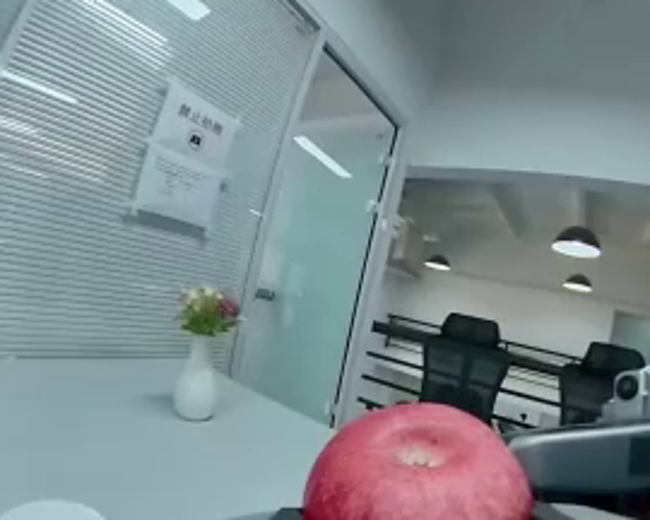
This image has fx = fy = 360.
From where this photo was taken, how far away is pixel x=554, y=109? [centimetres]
206.8 cm.
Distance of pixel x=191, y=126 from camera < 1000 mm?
Nope.
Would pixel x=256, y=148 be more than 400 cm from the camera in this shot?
Nope.
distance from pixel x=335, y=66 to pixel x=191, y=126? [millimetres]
1028 mm.
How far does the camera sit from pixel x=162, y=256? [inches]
54.3 in.
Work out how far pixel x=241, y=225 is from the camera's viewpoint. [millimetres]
1654 mm.
